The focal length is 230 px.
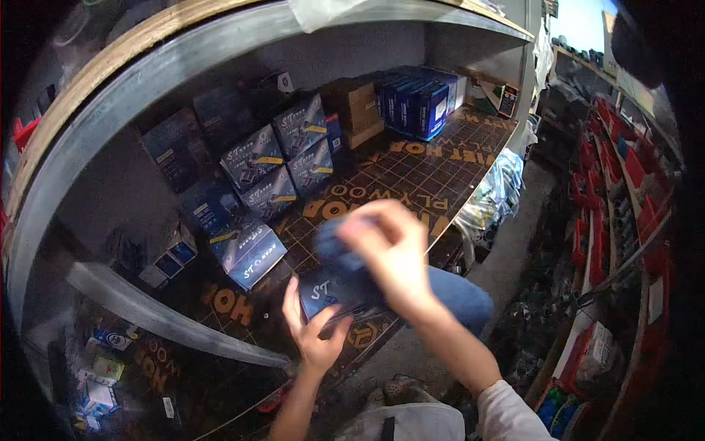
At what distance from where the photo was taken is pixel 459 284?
254mm

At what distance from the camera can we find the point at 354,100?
25.10 inches

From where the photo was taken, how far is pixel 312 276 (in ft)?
0.82

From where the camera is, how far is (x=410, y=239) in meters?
0.21

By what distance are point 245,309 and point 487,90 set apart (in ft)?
3.75

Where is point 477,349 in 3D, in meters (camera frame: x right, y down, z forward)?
(0.159, 0.152, 0.206)

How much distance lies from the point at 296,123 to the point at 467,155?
50.0cm

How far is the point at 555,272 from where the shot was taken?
3.338 ft

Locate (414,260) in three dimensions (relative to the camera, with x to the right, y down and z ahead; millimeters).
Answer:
(66, 36, 205)

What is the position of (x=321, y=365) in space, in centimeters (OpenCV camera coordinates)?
(-3.3, 19.5, 26.5)

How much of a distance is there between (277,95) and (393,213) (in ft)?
1.35

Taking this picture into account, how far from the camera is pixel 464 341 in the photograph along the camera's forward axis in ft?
0.67

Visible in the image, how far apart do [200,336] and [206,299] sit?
1.149 feet

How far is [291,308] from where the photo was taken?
0.839 feet

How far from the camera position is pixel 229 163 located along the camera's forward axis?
0.39 m

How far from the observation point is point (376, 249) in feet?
0.66

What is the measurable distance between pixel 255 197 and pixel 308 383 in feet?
1.25
